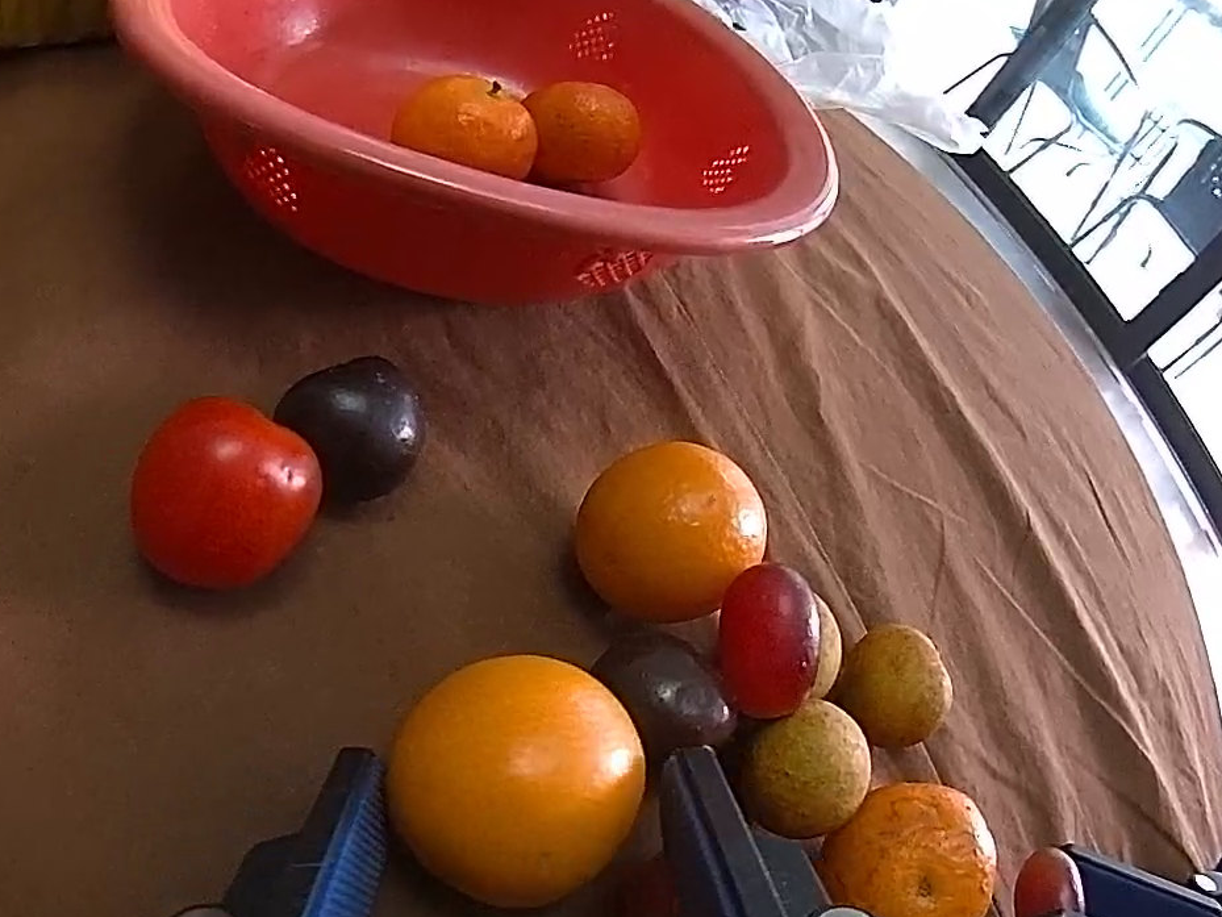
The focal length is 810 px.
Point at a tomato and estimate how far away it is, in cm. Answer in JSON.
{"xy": [224, 492], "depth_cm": 12.0}
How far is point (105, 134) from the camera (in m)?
0.18
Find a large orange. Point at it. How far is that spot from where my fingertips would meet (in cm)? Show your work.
Where the fingertips would meet: pixel (521, 779), depth: about 13.1 cm
Large orange: pixel (517, 778), depth: about 10.8 cm
Forward = object depth - fingertip depth = 10.8 - 13.1 = -2.3 cm
Right of the fingertips: about -0.1 cm
Down from the fingertips: about -0.6 cm
Straight-line distance = sqrt(forward^2 + right^2 + down^2) = sqrt((-2.3)^2 + (-0.1)^2 + (-0.6)^2) = 2.4 cm
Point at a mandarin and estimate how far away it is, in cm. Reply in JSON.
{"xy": [912, 863], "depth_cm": 13.1}
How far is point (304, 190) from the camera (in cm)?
14.9
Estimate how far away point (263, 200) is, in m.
0.16
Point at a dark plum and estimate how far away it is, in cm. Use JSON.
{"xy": [668, 696], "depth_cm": 13.4}
